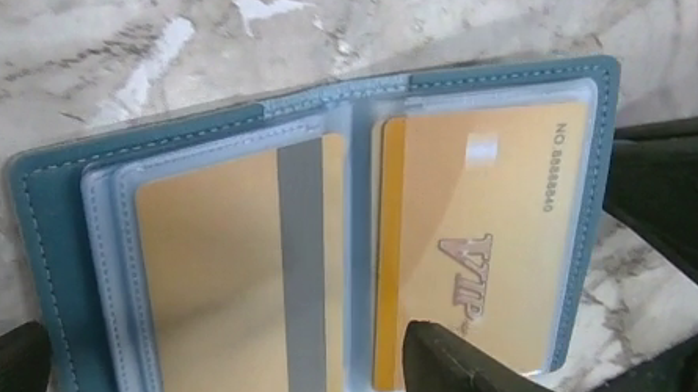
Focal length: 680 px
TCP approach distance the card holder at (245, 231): 2.4 cm
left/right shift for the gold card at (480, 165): 6.5 cm to the right
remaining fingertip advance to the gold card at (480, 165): 4.8 cm
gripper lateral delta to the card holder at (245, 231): 0.4 cm to the right
